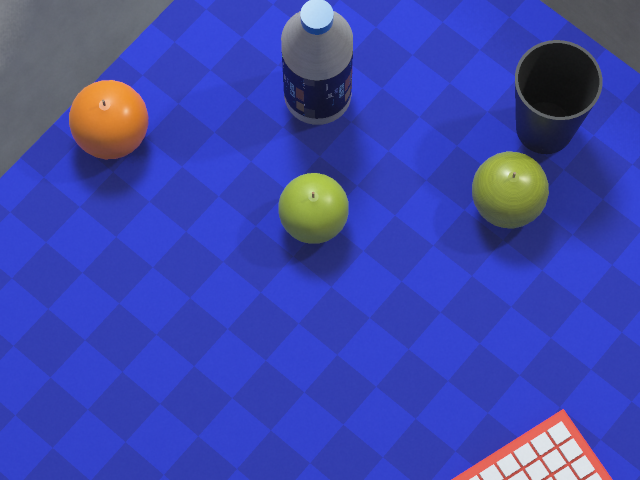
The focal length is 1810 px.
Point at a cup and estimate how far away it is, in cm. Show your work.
Position in the image: (555, 93)
Edge pixels: (515, 97), (598, 97)
Size in the image = 598 - 515 = 83 px
Actual size ≈ 8.1 cm
Depth = focal length · actual size / size in the image = 1810 · 8.1 / 83 = 176.6 cm
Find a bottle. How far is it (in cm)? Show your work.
Position in the image: (317, 63)
Edge pixels: (282, 62), (352, 62)
Size in the image = 352 - 282 = 70 px
Actual size ≈ 6.6 cm
Depth = focal length · actual size / size in the image = 1810 · 6.6 / 70 = 170.7 cm
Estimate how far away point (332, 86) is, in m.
1.724
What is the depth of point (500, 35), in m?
1.835
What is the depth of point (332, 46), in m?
1.674
